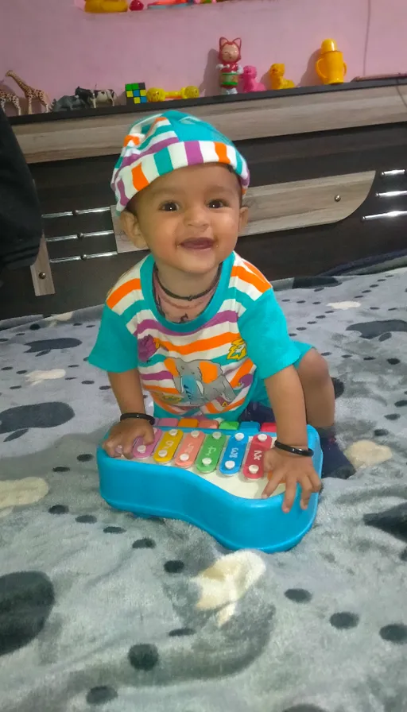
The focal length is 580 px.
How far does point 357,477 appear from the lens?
32.4 inches

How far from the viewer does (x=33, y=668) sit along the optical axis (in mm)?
540

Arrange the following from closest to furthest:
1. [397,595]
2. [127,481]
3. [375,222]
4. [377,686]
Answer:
[377,686] → [397,595] → [127,481] → [375,222]

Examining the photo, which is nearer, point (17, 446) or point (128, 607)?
point (128, 607)

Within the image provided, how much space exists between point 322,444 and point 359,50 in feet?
6.32

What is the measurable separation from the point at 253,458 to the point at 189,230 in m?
0.29

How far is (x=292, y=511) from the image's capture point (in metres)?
0.67

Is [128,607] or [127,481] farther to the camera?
[127,481]

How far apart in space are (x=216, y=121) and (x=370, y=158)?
0.61m

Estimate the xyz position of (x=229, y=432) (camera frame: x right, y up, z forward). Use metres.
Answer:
(0.03, -0.10, 0.78)

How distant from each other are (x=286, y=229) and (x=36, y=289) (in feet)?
2.87

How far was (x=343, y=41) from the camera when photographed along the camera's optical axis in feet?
7.27

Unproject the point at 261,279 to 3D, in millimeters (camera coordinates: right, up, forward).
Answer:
(79, 104, 789)

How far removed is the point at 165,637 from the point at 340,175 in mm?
1830

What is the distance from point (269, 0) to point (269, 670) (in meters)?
2.23

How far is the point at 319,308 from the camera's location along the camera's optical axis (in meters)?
1.63

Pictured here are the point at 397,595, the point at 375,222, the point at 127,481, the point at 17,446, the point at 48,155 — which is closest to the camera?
the point at 397,595

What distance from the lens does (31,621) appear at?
0.59 m

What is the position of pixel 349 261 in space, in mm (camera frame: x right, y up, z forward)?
(541, 353, 2162)

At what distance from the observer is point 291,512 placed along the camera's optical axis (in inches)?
26.5

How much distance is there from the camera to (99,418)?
108 centimetres

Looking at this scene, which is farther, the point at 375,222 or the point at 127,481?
the point at 375,222

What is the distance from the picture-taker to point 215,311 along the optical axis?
78 cm
